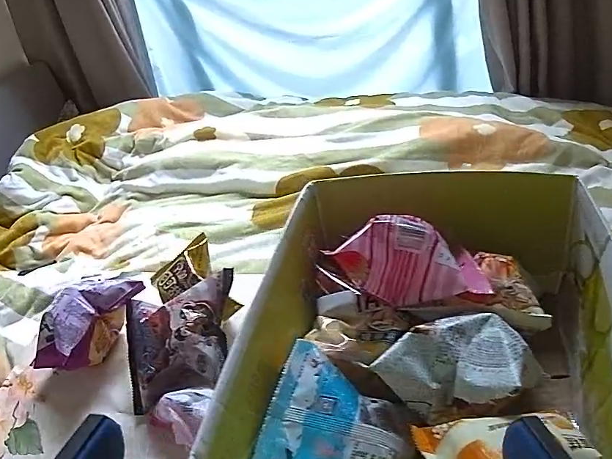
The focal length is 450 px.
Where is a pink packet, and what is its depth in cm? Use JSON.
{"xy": [401, 260], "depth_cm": 32.2}
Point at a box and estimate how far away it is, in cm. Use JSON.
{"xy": [535, 218], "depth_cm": 36.1}
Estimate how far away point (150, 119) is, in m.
1.263
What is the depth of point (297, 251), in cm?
36.3
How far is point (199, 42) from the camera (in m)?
1.439
